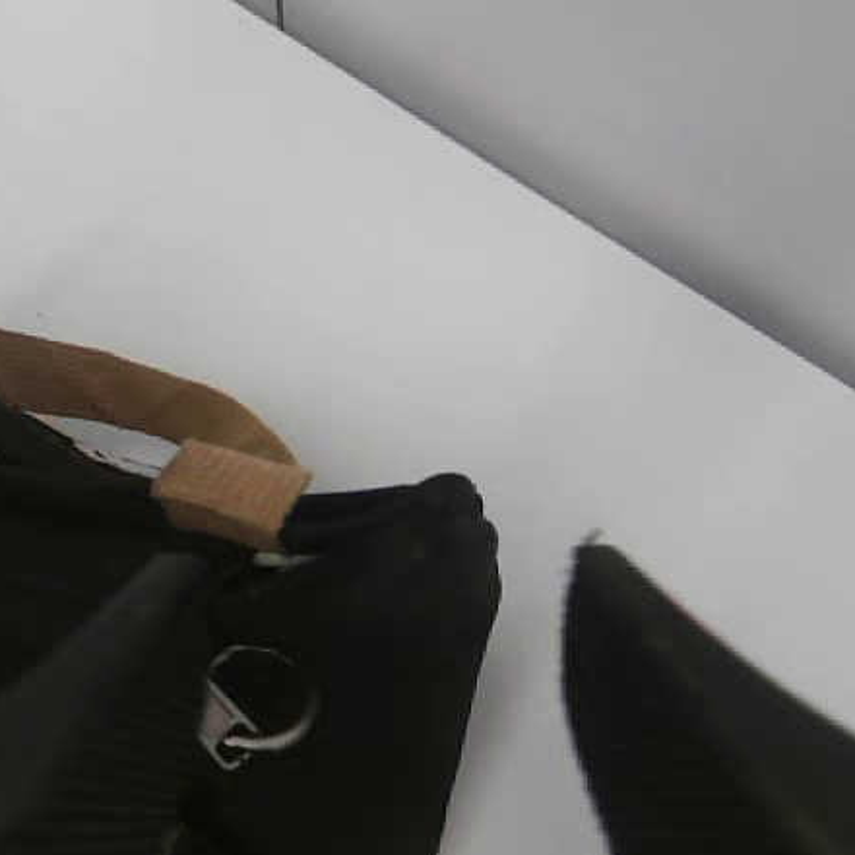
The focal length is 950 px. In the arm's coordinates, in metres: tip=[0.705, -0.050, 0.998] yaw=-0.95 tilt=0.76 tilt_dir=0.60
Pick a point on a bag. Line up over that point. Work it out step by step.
Bag: pixel (68, 673)
Spot straight below the gripper: (365, 715)
Gap right in the picture ≈ -0.031 m
Gap up in the picture ≈ -0.007 m, after correcting for the viewing angle (in raw pixels, the point is above the landing spot)
Picture right, in the arm's axes = (cos(yaw), sin(yaw)) = (cos(-0.95), sin(-0.95)) = (0.582, -0.813)
Picture up, in the arm's axes = (-sin(yaw), cos(yaw)) = (0.813, 0.582)
Move = gap right × picture right + gap up × picture up = -0.031 × (0.582, -0.813) + (-0.007) × (0.813, 0.582) = (-0.024, 0.021) m
Target = tip + move = (0.705, -0.050) + (-0.024, 0.021) = (0.681, -0.029) m
Length of the move = √((-0.024)² + 0.021²) = 0.032 m
Lined up already (within 0.02 m)? 0.032 ≥ 0.02, so no
